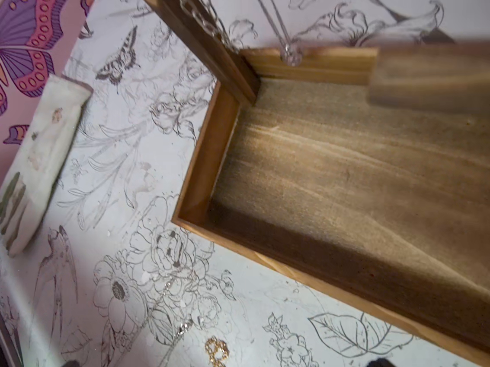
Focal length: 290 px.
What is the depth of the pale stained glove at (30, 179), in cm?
41.4
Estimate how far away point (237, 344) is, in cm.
24.1
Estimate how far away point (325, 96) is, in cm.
23.5
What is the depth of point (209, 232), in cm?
22.7
